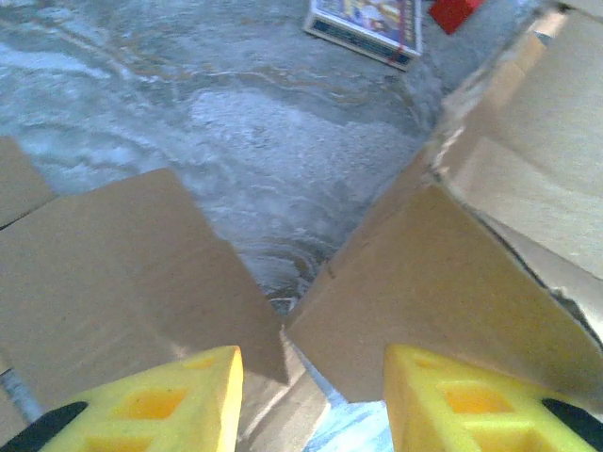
Judging by the camera image, is 'the gripper is not to the right of the red block at (x=448, y=13)' true or false? true
If the gripper is at the image centre, which way, left or right, must it move in the image to get away from the cardboard at (x=120, y=282)? right
